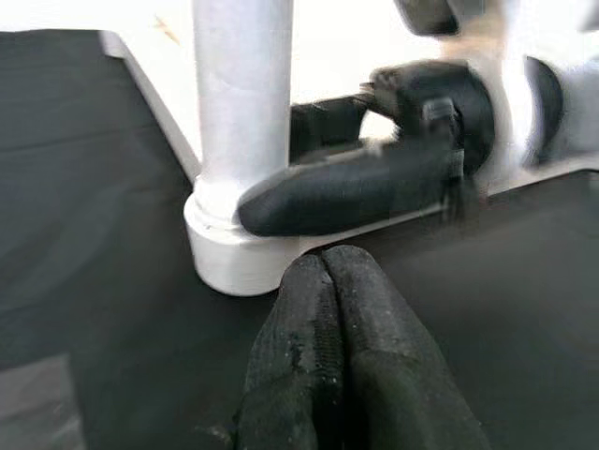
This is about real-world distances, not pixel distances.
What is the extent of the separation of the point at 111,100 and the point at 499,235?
314mm

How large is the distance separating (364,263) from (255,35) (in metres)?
0.08

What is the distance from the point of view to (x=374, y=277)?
7.6cm

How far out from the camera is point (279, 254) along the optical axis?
0.15 m

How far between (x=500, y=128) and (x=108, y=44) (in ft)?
1.32

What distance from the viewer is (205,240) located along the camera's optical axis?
0.494 ft

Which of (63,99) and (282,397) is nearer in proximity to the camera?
(282,397)

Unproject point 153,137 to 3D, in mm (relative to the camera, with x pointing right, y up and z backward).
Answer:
(-109, 63, -277)

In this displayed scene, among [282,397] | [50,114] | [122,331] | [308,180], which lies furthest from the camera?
[50,114]

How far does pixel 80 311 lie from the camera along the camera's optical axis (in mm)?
160

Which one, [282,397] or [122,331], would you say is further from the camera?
[122,331]

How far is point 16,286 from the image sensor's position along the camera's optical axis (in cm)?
16.8

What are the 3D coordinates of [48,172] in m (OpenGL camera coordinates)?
(-0.159, 0.032, -0.236)

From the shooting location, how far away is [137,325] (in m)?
0.16

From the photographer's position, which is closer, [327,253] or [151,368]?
[327,253]

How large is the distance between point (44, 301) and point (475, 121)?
0.617ft

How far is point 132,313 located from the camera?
6.35 inches

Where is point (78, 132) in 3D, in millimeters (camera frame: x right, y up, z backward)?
(-164, 67, -277)

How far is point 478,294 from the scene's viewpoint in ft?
0.59

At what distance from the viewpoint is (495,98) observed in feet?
0.44

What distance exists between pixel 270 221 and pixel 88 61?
37.4 centimetres

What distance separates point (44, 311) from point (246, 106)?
122 mm

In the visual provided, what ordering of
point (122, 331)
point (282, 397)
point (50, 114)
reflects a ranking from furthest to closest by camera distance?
point (50, 114) → point (122, 331) → point (282, 397)
